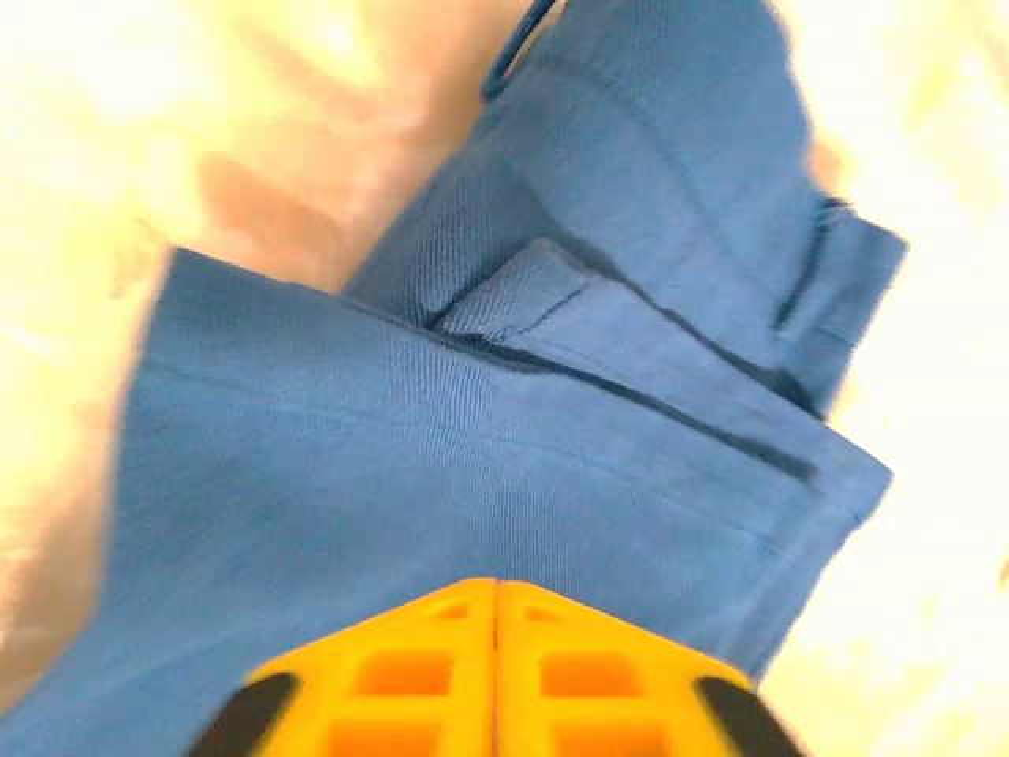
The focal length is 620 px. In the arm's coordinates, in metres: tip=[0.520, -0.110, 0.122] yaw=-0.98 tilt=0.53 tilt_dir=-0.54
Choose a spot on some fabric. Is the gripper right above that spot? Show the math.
Fabric: at (565, 390)
Where the gripper would land: (369, 466)
Error right in the picture: about 0.056 m
Error up in the picture: about 0.013 m
Picture right, in the arm's axes = (cos(yaw), sin(yaw)) = (cos(-0.98), sin(-0.98)) = (0.557, -0.830)
Picture up, in the arm's axes = (-sin(yaw), cos(yaw)) = (0.830, 0.557)
Move = error right * picture right + error up * picture up = 0.056 * (0.557, -0.830) + 0.013 * (0.830, 0.557) = (0.042, -0.039) m
Goal = tip + move = (0.520, -0.110) + (0.042, -0.039) = (0.562, -0.149) m
Distance to move = sqrt(0.042^2 + (-0.039)^2) = 0.057 m
Lined up (within 0.02 m)? 0.057 >= 0.02, so no
